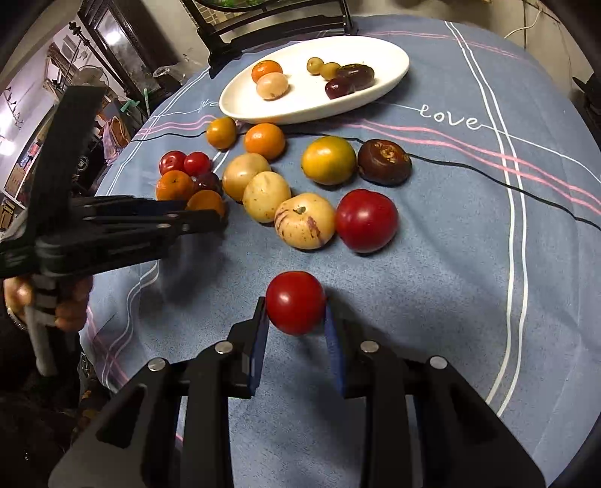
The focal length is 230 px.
For which would a laser rangefinder at the camera measure a longer light flight time: the red tomato at [295, 297] or the orange fruit at [263, 139]? Format: JSON
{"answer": "the orange fruit"}
Which would a tape measure from the camera show a smaller reading for, the red tomato at [295, 297] or the orange fruit at [263, 139]? Format: JSON
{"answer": "the red tomato"}
